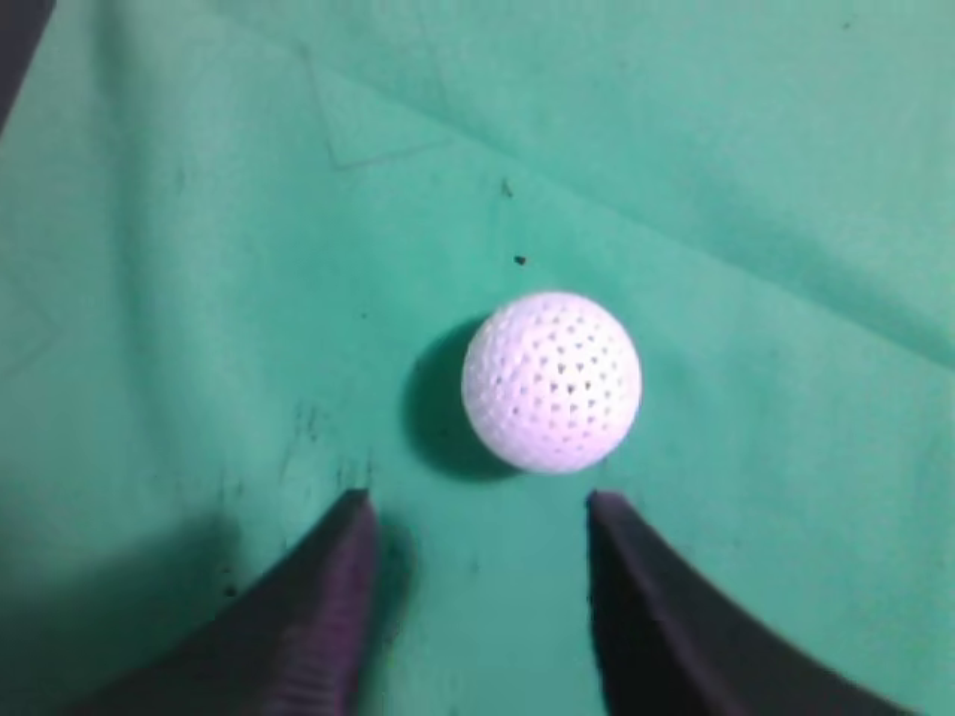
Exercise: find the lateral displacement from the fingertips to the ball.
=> From here, 0.017 m right.
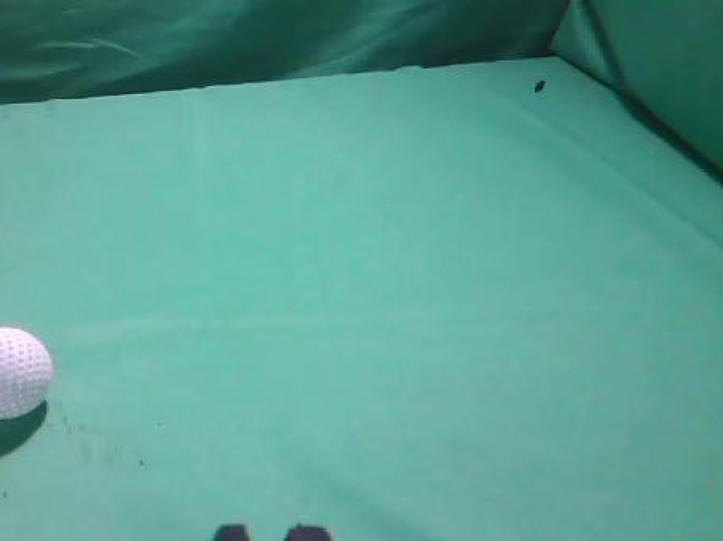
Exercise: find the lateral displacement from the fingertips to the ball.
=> From here, 0.101 m left.
